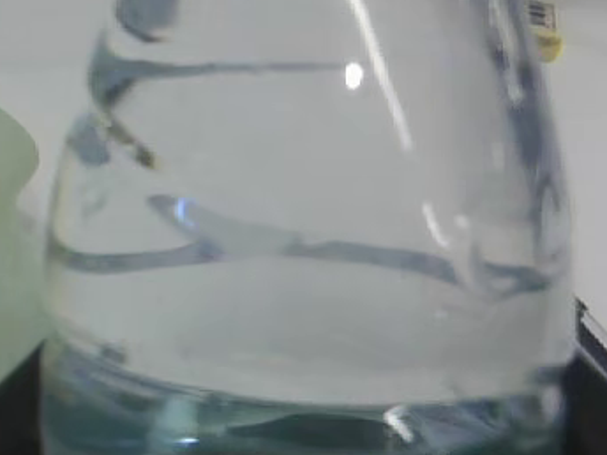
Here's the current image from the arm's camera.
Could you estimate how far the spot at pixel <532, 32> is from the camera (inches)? 14.2 inches
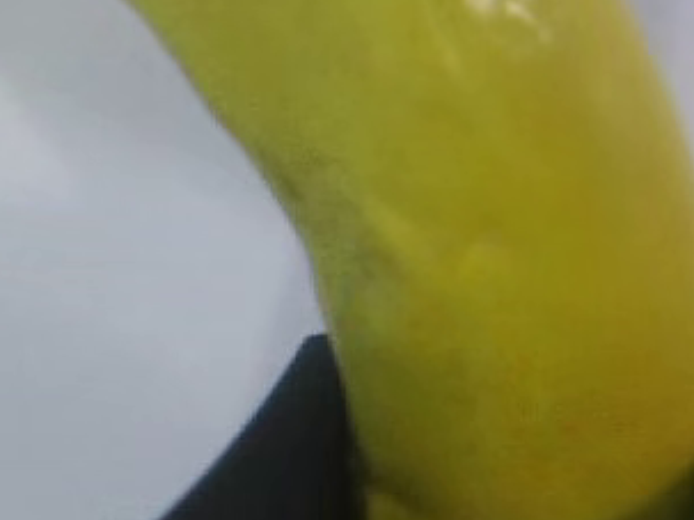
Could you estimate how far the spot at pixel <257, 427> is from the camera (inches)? 4.0 inches
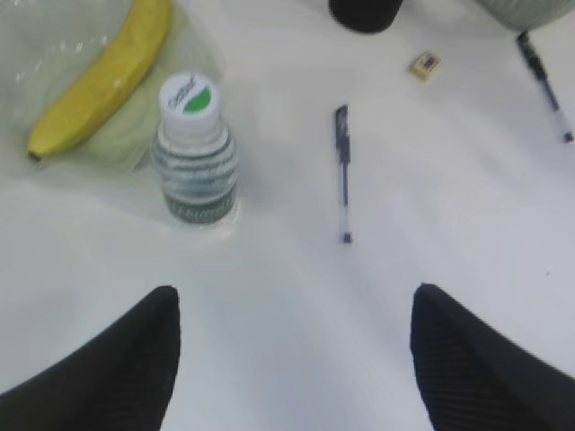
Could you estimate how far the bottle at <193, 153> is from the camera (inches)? 10.7 inches
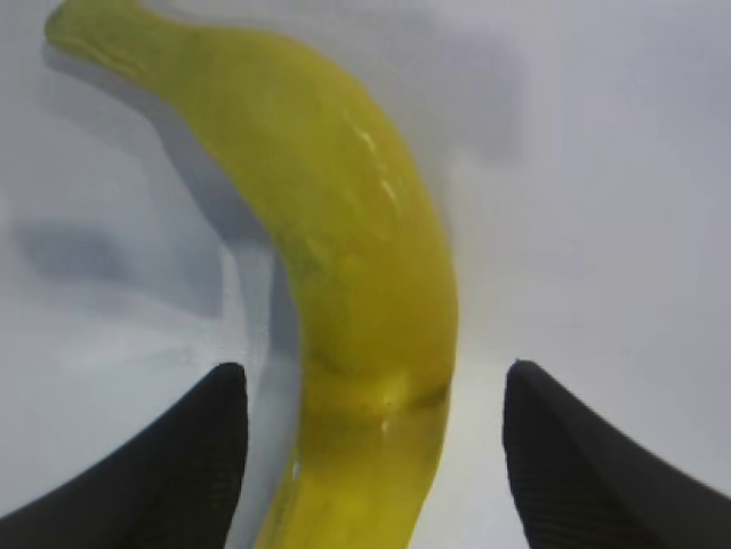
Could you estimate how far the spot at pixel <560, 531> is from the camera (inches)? 3.6 inches
